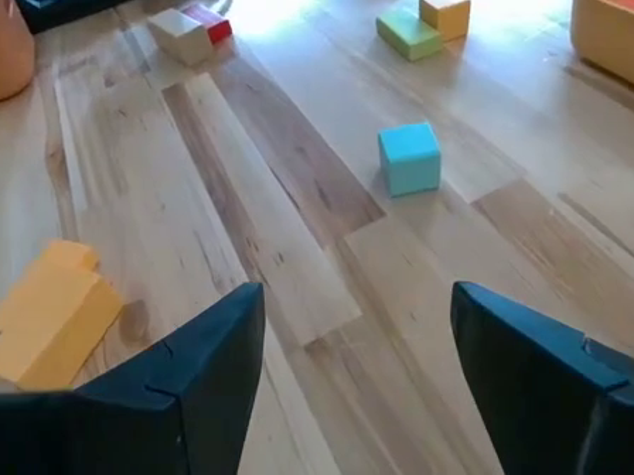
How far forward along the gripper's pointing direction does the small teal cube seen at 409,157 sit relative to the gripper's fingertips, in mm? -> ~156 mm
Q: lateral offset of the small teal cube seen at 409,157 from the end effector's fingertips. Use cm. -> 3.9 cm to the right
